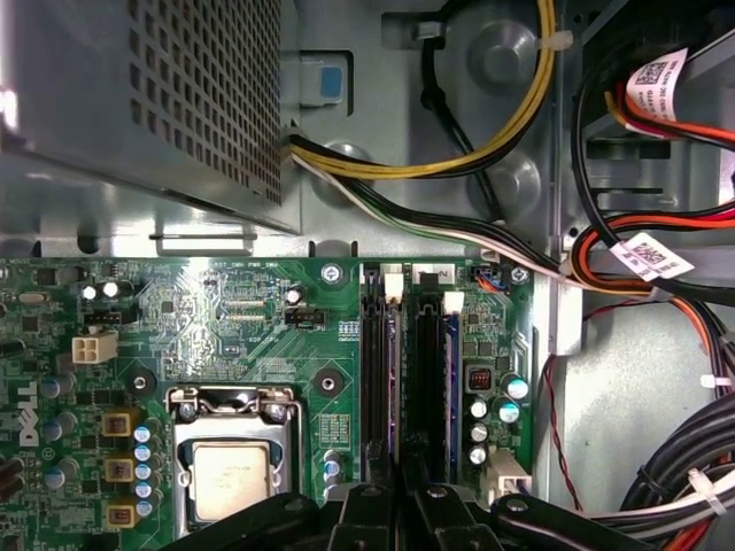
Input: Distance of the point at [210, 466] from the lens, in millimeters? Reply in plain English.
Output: The distance from the camera to the point at [210, 466] is 176 mm.
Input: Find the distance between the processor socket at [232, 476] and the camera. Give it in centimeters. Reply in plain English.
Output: The estimated depth of the processor socket at [232, 476] from the camera is 17.6 cm.
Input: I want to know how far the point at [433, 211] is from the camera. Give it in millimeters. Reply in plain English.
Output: The depth of the point at [433, 211] is 183 mm.
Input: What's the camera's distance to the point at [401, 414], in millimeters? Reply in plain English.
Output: From the viewpoint of this photo, the point at [401, 414] is 162 mm away.
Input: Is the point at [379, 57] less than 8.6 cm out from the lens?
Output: Nope
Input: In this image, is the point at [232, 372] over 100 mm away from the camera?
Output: Yep
